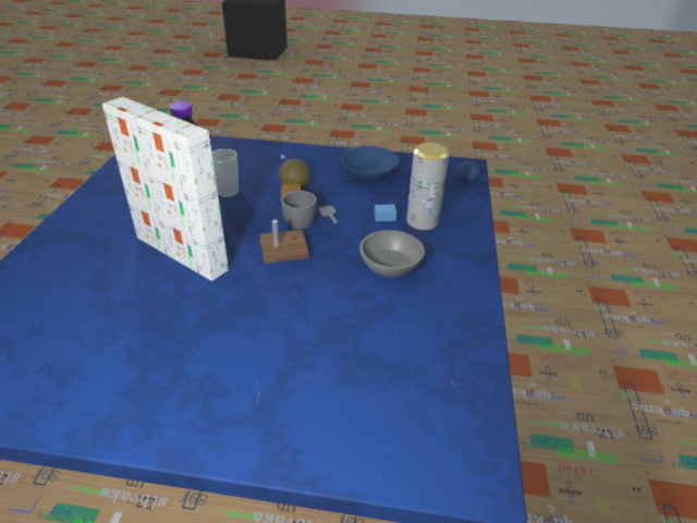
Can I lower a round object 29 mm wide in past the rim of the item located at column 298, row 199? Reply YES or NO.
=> YES.
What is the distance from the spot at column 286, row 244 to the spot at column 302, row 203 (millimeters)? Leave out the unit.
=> 110
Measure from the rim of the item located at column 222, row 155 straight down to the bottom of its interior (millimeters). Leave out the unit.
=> 64
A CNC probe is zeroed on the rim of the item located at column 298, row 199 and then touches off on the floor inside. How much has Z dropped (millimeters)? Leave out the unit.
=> 40
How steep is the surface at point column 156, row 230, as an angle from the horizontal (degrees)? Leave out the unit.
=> 90
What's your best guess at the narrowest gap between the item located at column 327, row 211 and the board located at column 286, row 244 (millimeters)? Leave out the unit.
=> 63
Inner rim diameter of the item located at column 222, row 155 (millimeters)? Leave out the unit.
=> 44
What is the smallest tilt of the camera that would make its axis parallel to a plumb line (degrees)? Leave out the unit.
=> 52
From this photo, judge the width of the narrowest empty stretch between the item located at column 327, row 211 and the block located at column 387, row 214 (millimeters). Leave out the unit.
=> 64
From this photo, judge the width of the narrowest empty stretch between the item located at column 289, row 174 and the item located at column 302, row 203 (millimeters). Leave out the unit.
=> 51
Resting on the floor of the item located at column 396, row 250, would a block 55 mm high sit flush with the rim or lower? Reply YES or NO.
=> NO.
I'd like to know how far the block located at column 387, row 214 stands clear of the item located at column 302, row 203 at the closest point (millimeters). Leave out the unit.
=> 98
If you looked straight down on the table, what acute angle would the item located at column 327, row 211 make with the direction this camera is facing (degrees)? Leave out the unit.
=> 24
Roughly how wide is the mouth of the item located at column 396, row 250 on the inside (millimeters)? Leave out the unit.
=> 88
